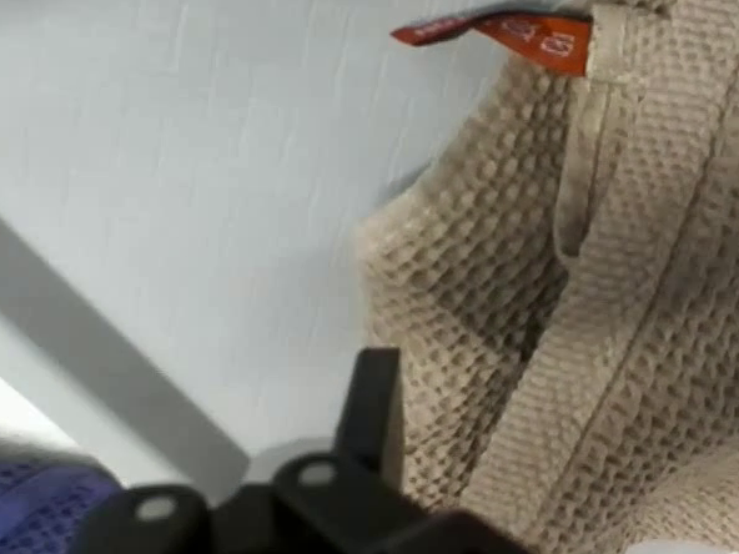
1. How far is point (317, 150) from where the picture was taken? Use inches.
Approximately 8.2 inches
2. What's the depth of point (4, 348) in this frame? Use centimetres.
Approximately 20.9 centimetres
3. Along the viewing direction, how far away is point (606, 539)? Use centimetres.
Approximately 20.9 centimetres
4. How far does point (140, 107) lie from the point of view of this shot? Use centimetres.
Approximately 19.8 centimetres
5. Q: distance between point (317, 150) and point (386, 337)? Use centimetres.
Approximately 4.5 centimetres
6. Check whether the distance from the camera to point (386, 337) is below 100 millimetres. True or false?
False
